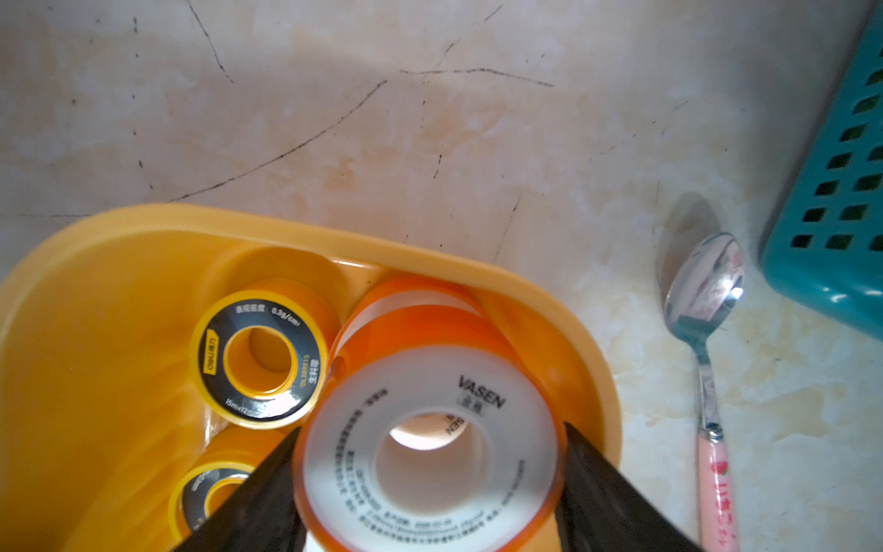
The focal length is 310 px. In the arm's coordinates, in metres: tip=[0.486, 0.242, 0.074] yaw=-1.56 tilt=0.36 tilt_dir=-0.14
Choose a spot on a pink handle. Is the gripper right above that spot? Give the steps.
Pink handle: pixel (715, 487)
Going straight down, the gripper lands at: (428, 365)
Offset right in the picture ≈ 0.147 m
Offset up in the picture ≈ -0.062 m
Picture right, in the arm's axes = (cos(yaw), sin(yaw)) = (cos(-1.56), sin(-1.56)) = (0.011, -1.000)
Picture up, in the arm's axes = (-sin(yaw), cos(yaw)) = (1.000, 0.011)
Move = offset right × picture right + offset up × picture up = 0.147 × (0.011, -1.000) + (-0.062) × (1.000, 0.011) = (-0.060, -0.148) m
New position = tip + move = (0.486, 0.242) + (-0.060, -0.148) = (0.426, 0.094) m
Distance to move = √((-0.060)² + (-0.148)²) = 0.160 m
Lined up (within 0.02 m)? 0.160 ≥ 0.02, so no
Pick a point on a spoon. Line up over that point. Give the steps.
Spoon: pixel (706, 286)
Going straight down, the gripper lands at: (428, 365)
Offset right in the picture ≈ 0.119 m
Offset up in the picture ≈ 0.039 m
Picture right, in the arm's axes = (cos(yaw), sin(yaw)) = (cos(-1.56), sin(-1.56)) = (0.011, -1.000)
Picture up, in the arm's axes = (-sin(yaw), cos(yaw)) = (1.000, 0.011)
Move = offset right × picture right + offset up × picture up = 0.119 × (0.011, -1.000) + 0.039 × (1.000, 0.011) = (0.040, -0.119) m
New position = tip + move = (0.486, 0.242) + (0.040, -0.119) = (0.526, 0.123) m
Distance to move = √(0.040² + (-0.119)²) = 0.126 m
Lined up before moving (within 0.02 m)? 0.126 ≥ 0.02, so no
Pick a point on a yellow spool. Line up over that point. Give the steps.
Yellow spool: pixel (265, 334)
Going straight down, the gripper lands at: (428, 365)
Offset right in the picture ≈ -0.071 m
Offset up in the picture ≈ 0.019 m
Picture right, in the arm's axes = (cos(yaw), sin(yaw)) = (cos(-1.56), sin(-1.56)) = (0.011, -1.000)
Picture up, in the arm's axes = (-sin(yaw), cos(yaw)) = (1.000, 0.011)
Move = offset right × picture right + offset up × picture up = -0.071 × (0.011, -1.000) + 0.019 × (1.000, 0.011) = (0.018, 0.071) m
New position = tip + move = (0.486, 0.242) + (0.018, 0.071) = (0.504, 0.313) m
Distance to move = √(0.018² + 0.071²) = 0.073 m
Lined up before moving (within 0.02 m)? 0.073 ≥ 0.02, so no
